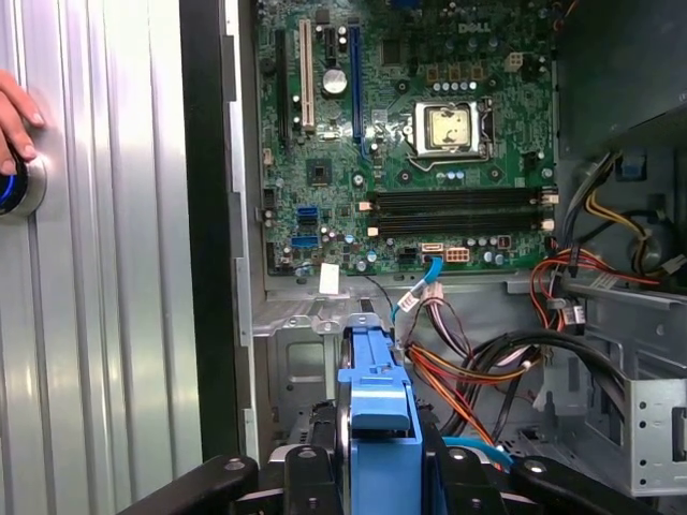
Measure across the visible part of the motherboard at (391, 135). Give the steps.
Physical size ≈ 24.5 cm
Opposite edges: (261, 138), (553, 132)
Size in pixels = sqrt((553 - 261)^2 + (138 - 132)^2) = 292 px
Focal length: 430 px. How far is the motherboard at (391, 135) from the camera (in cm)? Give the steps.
Depth = focal length * physical size / size in pixels = 430 * 24.5 / 292 = 36.1 cm
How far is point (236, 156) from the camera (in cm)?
20.7
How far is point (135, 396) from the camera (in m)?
0.39
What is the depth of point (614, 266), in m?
0.36
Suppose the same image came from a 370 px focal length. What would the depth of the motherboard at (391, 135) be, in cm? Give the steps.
Depth = focal length * physical size / size in pixels = 370 * 24.5 / 292 = 31.0 cm
